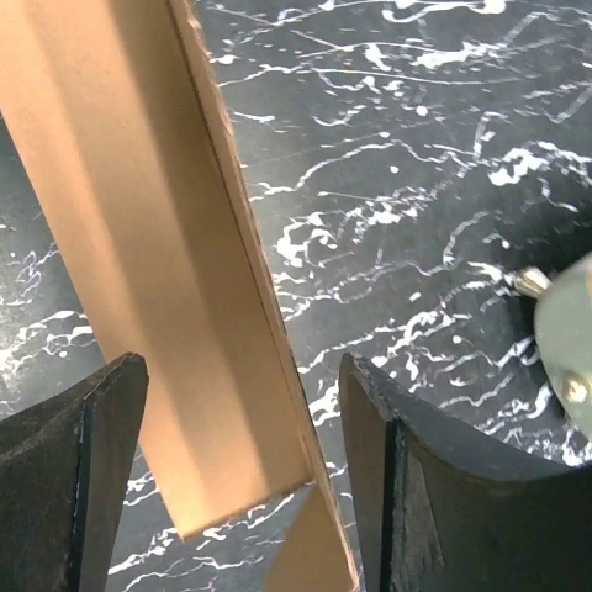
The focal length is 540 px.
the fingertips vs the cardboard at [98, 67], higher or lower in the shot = lower
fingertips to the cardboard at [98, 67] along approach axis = 3.1 inches
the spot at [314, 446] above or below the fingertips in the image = below
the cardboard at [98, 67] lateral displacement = 1.7 inches left
